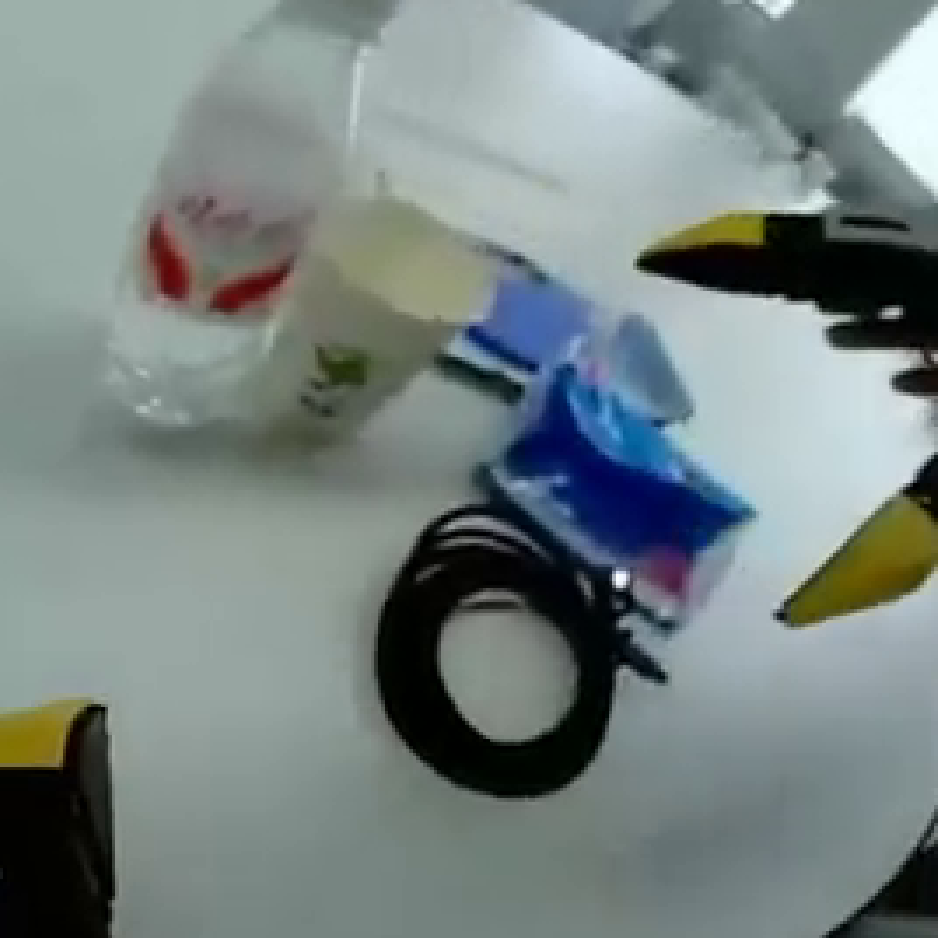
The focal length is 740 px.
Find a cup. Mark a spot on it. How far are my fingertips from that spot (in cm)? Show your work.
Where the fingertips would meet: pixel (491, 682), depth: about 12.4 cm
Cup: pixel (358, 355), depth: about 26.3 cm
Forward = object depth - fingertip depth = 26.3 - 12.4 = 13.9 cm
Right of the fingertips: about -5.0 cm
Down from the fingertips: about -6.5 cm
Distance = sqrt(forward^2 + right^2 + down^2) = sqrt(13.9^2 + (-5.0)^2 + (-6.5)^2) = 16.1 cm
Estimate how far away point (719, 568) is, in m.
0.36
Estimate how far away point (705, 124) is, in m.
1.21
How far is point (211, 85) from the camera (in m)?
0.18
